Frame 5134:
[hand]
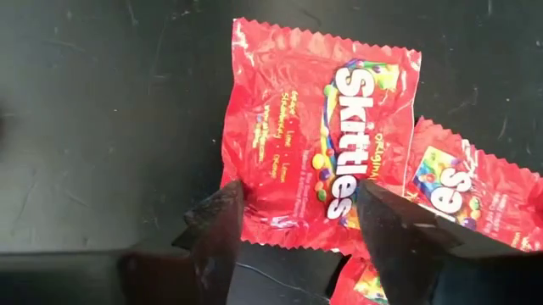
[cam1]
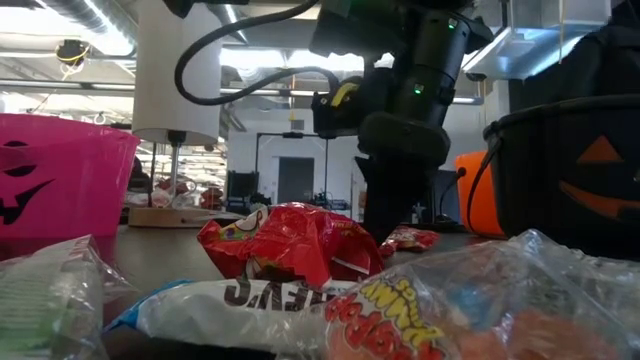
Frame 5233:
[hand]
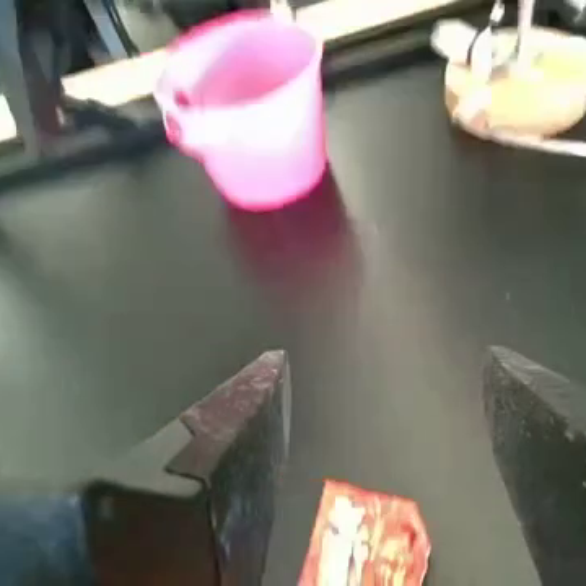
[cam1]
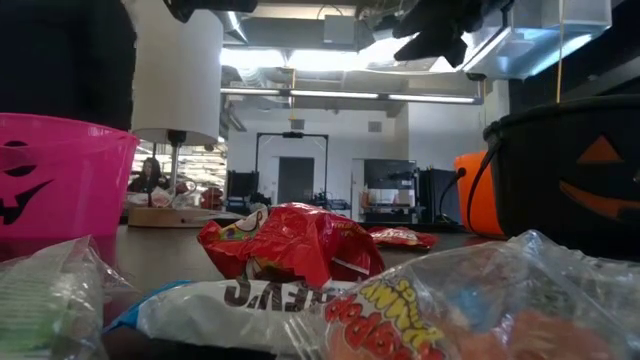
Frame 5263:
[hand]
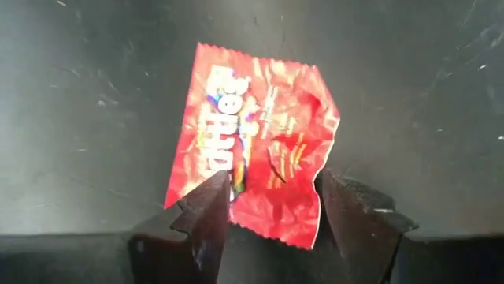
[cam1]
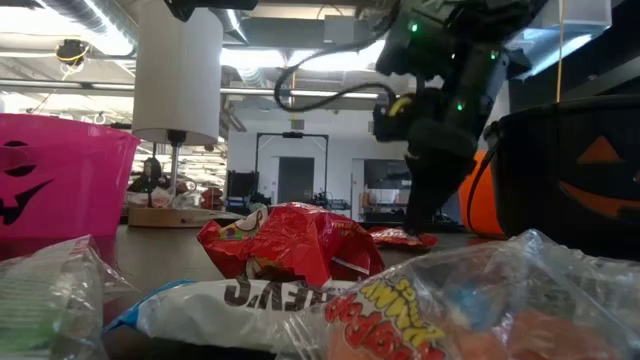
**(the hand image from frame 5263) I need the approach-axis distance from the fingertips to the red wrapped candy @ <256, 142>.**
0.014 metres

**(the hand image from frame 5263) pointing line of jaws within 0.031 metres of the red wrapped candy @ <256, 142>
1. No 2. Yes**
2

